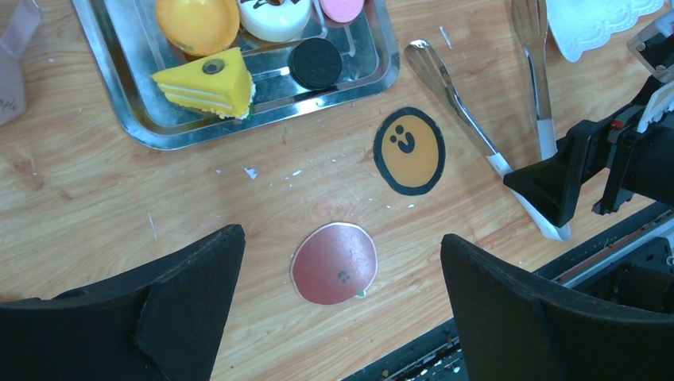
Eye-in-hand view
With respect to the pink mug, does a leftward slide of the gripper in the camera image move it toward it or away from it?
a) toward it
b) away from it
a) toward it

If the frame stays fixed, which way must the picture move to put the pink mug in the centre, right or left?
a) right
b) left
a) right

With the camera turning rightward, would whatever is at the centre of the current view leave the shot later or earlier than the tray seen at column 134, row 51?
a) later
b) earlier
a) later

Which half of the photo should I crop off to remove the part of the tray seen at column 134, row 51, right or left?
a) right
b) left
b) left

